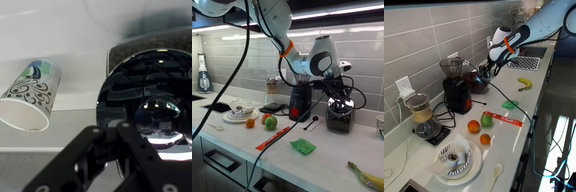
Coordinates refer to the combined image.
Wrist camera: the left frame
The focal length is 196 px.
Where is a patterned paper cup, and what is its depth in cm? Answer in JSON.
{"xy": [30, 93], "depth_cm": 29.5}
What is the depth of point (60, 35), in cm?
32.0
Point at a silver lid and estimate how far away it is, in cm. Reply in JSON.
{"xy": [161, 70], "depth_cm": 17.5}
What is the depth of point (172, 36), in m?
0.227
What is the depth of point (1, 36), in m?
0.335
